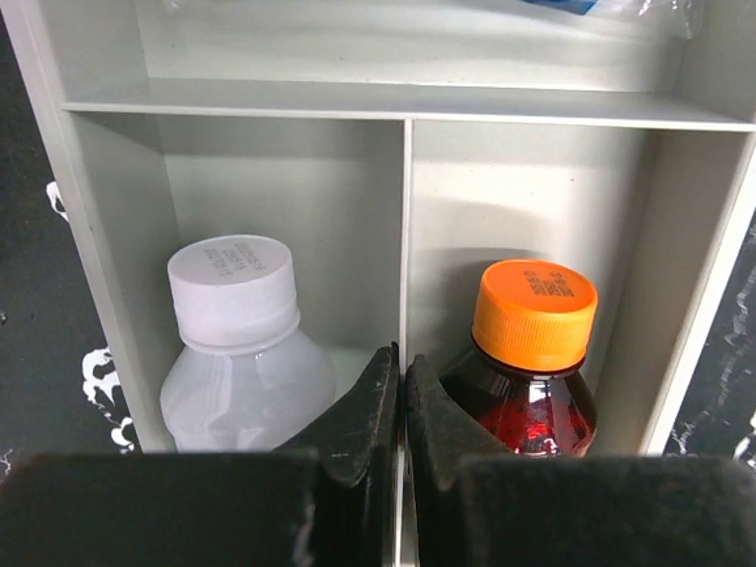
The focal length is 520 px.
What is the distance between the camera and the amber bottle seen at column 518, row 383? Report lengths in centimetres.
13.2 centimetres, roughly.
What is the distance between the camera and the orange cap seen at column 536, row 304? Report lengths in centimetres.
12.6 centimetres, roughly.
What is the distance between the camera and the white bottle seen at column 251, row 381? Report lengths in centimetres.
12.9 centimetres, roughly.
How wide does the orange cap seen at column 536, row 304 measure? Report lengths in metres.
My estimate is 0.030 metres.
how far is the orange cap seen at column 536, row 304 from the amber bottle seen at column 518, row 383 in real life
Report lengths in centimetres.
Around 2.2 centimetres.
